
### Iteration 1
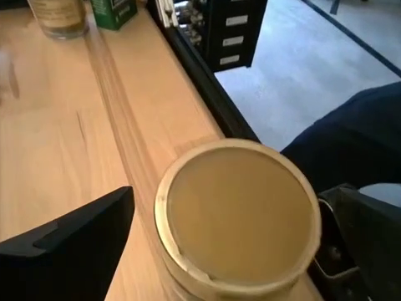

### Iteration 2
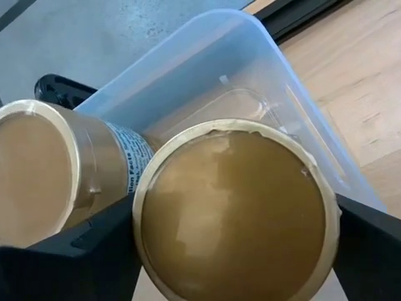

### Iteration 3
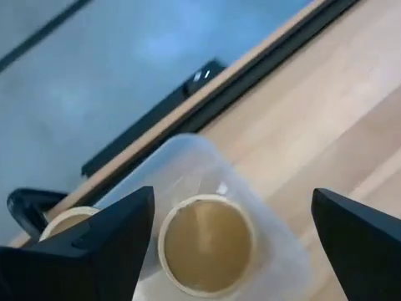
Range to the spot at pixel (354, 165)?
around 10.3 inches
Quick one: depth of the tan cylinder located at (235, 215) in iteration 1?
around 3.7 inches
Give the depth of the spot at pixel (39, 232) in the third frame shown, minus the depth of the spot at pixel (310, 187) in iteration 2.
7.1 inches
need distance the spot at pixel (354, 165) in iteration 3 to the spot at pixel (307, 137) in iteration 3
around 2.0 inches
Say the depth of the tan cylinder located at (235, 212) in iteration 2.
around 3.0 inches
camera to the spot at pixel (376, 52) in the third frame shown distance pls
around 11.3 inches
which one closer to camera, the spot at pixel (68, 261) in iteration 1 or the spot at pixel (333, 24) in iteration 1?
the spot at pixel (68, 261) in iteration 1
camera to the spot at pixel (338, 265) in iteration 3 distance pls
around 3.4 inches
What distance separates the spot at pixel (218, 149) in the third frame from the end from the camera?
around 4.0 inches
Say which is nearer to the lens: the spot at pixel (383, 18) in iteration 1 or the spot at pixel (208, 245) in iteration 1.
the spot at pixel (208, 245) in iteration 1
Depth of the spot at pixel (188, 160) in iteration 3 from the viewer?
around 11.2 inches
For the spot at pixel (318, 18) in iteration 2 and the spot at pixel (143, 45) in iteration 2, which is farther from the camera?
the spot at pixel (143, 45) in iteration 2
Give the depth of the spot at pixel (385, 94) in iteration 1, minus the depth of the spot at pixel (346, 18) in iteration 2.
16.0 inches
